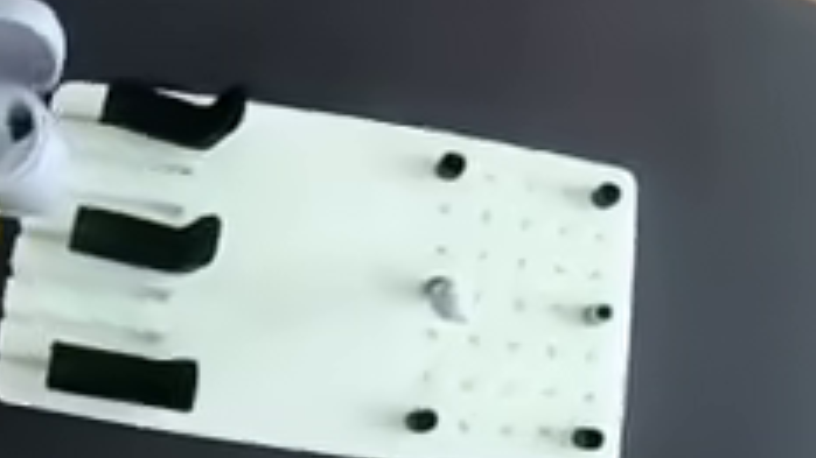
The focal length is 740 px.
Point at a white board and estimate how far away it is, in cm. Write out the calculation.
Pixel: (309, 330)
Opposite edges: (300, 448), (347, 119)
Apparent size = √((347 − 300)² + (448 − 119)²) = 332 px
Physical size ≈ 15.6 cm
Distance from the camera = focal length × physical size ÷ apparent size = 740 × 15.6 ÷ 332 = 34.8 cm
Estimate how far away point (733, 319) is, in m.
0.366
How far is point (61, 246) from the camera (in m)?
0.320
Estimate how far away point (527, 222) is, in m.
0.352
